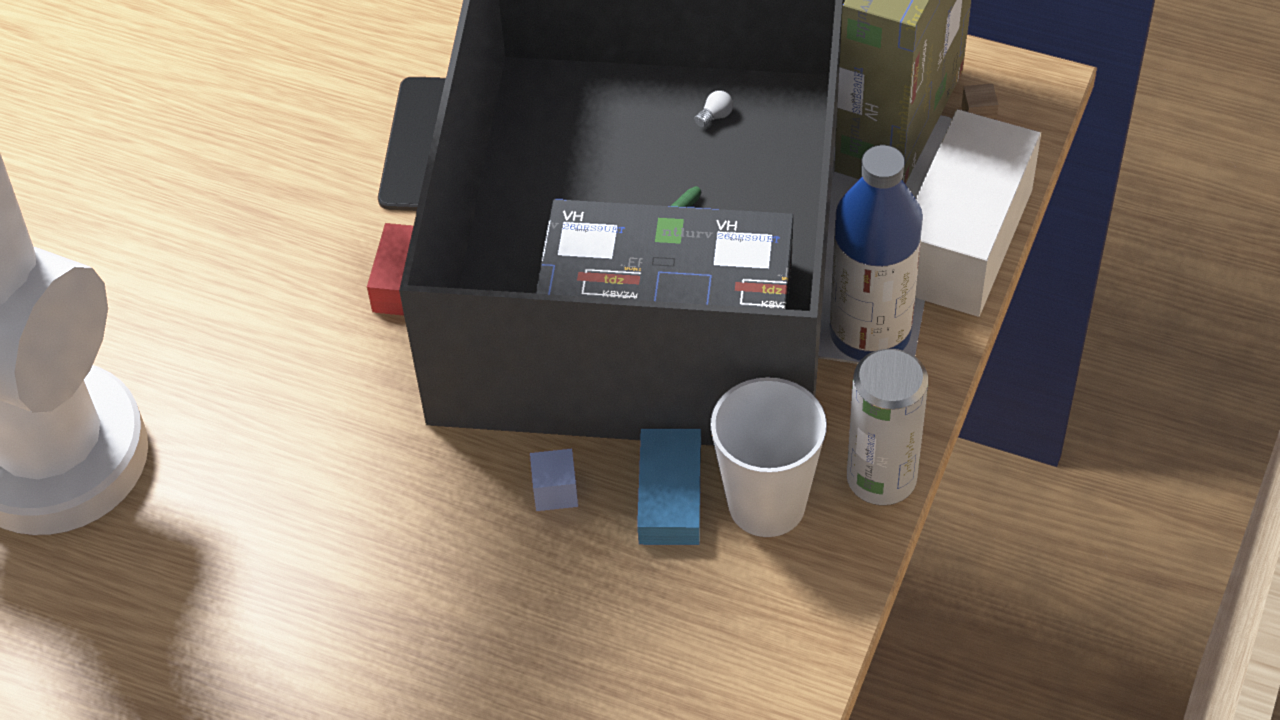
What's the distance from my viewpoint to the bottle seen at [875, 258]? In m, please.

Roughly 1.66m.

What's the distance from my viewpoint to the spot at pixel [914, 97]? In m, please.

Roughly 1.79m.

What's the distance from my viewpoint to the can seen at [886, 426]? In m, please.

Roughly 1.60m.

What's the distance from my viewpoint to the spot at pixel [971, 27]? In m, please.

Roughly 2.29m.

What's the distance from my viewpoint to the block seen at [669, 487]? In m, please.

Roughly 1.67m.

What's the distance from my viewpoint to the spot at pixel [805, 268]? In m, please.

Roughly 1.82m.

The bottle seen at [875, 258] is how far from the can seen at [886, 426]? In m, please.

~0.14m

